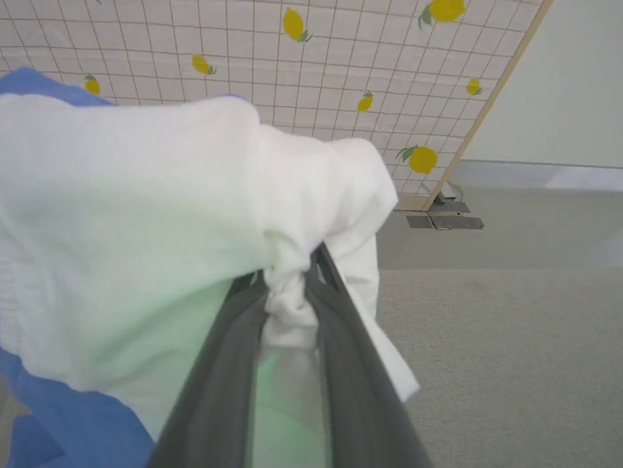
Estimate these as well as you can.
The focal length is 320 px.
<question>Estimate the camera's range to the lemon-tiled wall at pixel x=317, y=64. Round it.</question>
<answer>Around 63 centimeters</answer>
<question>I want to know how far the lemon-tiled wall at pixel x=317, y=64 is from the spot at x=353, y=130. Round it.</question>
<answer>Around 19 centimeters</answer>
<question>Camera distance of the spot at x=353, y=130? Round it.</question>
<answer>Around 76 centimeters</answer>
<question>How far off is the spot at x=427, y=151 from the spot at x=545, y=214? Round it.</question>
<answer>Around 60 centimeters</answer>
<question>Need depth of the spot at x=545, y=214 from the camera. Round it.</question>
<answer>Around 114 centimeters</answer>
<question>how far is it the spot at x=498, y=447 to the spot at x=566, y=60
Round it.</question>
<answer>Around 100 centimeters</answer>
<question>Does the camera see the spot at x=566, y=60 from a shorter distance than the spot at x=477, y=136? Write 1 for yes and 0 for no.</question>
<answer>1</answer>
